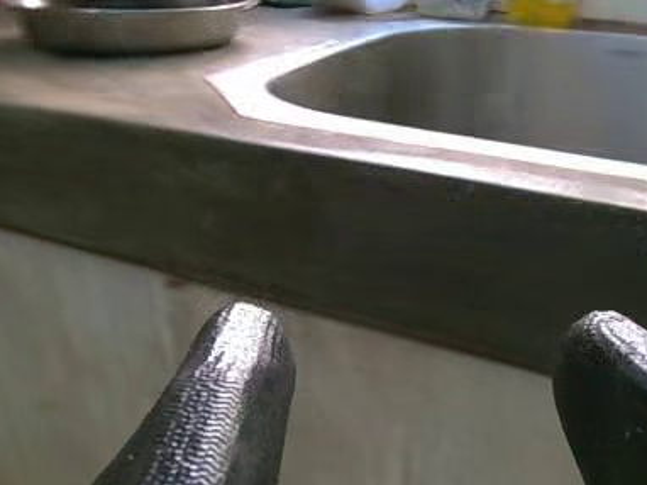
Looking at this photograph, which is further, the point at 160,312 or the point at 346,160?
the point at 160,312

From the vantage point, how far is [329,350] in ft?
1.203

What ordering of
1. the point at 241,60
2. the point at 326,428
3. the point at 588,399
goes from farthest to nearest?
the point at 241,60
the point at 326,428
the point at 588,399

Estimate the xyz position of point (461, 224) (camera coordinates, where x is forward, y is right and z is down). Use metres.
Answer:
(0.276, 0.056, -0.007)

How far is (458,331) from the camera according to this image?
29.9 cm

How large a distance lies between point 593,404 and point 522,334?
0.201 m

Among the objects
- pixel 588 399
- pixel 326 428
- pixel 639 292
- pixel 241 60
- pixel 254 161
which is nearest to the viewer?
pixel 588 399

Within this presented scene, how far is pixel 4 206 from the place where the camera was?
41.7 centimetres

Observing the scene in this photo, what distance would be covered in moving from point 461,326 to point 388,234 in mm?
51

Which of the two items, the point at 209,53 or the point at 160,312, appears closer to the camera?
the point at 160,312

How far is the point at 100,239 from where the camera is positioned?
393 mm

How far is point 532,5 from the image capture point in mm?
720

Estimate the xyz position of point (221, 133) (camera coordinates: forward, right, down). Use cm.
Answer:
(33.4, -4.8, -5.2)

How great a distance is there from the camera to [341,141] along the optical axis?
1.052 ft

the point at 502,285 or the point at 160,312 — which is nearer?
the point at 502,285

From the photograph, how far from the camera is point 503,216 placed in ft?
0.874

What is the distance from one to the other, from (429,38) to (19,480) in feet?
1.879

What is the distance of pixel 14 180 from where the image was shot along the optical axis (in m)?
0.403

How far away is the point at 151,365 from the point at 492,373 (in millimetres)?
233

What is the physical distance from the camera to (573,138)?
0.748m

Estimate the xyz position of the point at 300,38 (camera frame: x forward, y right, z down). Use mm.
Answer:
(624, -19, -181)

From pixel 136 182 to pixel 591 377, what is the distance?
0.303 metres

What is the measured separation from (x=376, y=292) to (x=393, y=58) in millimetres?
407
